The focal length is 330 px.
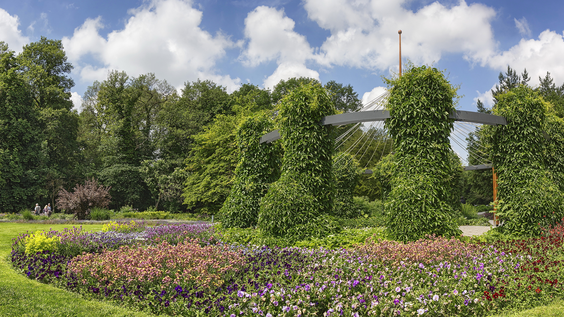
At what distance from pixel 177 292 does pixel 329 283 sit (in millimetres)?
1805

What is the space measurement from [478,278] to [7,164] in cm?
2455

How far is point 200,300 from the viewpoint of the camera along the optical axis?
364cm

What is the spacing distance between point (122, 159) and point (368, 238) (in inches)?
880

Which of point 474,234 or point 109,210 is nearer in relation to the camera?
point 474,234

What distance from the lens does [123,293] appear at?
4.25 m

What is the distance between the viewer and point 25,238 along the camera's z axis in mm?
6883

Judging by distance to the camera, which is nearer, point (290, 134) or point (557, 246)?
point (557, 246)

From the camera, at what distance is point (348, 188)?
578 inches

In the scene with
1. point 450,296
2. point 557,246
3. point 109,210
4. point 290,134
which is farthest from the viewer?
point 109,210

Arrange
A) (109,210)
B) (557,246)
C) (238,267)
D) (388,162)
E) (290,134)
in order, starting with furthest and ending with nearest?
1. (109,210)
2. (388,162)
3. (290,134)
4. (557,246)
5. (238,267)

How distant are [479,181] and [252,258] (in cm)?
2532

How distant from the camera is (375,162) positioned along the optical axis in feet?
88.1

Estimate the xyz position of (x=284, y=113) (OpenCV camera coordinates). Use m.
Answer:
(0.07, -1.03, 7.50)

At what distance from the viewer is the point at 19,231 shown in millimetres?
10547

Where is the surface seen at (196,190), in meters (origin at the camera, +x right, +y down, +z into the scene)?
(-4.96, 1.88, 19.14)

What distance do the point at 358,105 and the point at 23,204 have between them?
2648 centimetres

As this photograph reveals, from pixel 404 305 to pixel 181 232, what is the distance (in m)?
5.81

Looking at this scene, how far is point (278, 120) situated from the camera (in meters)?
7.98

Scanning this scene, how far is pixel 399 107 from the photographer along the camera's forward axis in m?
6.37

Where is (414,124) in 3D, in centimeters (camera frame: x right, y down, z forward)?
(252, -65, 629)

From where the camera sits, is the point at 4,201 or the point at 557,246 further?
the point at 4,201

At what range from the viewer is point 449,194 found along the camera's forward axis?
20.2ft
